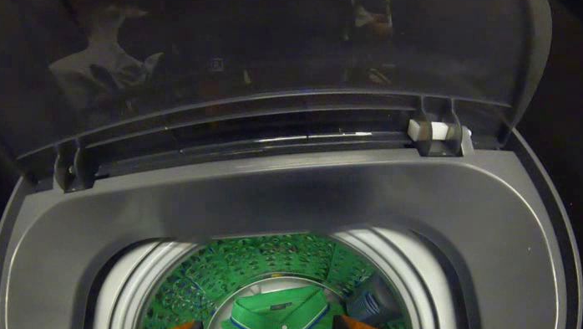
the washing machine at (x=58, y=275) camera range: 12.5 cm.
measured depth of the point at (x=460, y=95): 14.9 cm.
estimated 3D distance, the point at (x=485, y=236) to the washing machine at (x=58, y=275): 29.9 cm.
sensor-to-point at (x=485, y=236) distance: 13.1 cm.
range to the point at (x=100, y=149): 15.0 cm.
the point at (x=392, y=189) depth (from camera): 16.3 cm.
